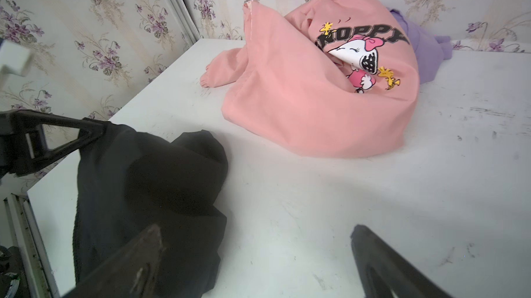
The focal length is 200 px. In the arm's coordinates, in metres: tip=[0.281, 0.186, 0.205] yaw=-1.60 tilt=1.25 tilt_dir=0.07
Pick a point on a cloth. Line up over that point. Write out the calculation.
Cloth: pixel (432, 47)
Going straight down, the gripper lands at: (302, 287)
Gap right in the picture ≈ 0.286 m
Gap up in the picture ≈ 0.293 m
Picture right, in the arm's axes = (cos(yaw), sin(yaw)) = (cos(-1.60), sin(-1.60)) = (-0.029, -1.000)
Picture up, in the arm's axes = (-sin(yaw), cos(yaw)) = (1.000, -0.029)
Move = gap right * picture right + gap up * picture up = 0.286 * (-0.029, -1.000) + 0.293 * (1.000, -0.029) = (0.285, -0.294) m
New position = tip + move = (0.281, 0.186) + (0.285, -0.294) = (0.566, -0.108) m
Distance to move = sqrt(0.285^2 + (-0.294)^2) = 0.409 m
Lined up already (within 0.02 m)? 0.409 >= 0.02, so no
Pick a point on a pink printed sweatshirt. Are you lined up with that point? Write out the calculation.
Pink printed sweatshirt: pixel (323, 69)
Going straight down, the gripper lands at: (302, 287)
Gap right in the picture ≈ 0.088 m
Gap up in the picture ≈ 0.232 m
Picture right, in the arm's axes = (cos(yaw), sin(yaw)) = (cos(-1.60), sin(-1.60)) = (-0.029, -1.000)
Picture up, in the arm's axes = (-sin(yaw), cos(yaw)) = (1.000, -0.029)
Move = gap right * picture right + gap up * picture up = 0.088 * (-0.029, -1.000) + 0.232 * (1.000, -0.029) = (0.229, -0.095) m
New position = tip + move = (0.281, 0.186) + (0.229, -0.095) = (0.510, 0.091) m
Distance to move = sqrt(0.229^2 + (-0.095)^2) = 0.248 m
Lined up (within 0.02 m)? 0.248 >= 0.02, so no
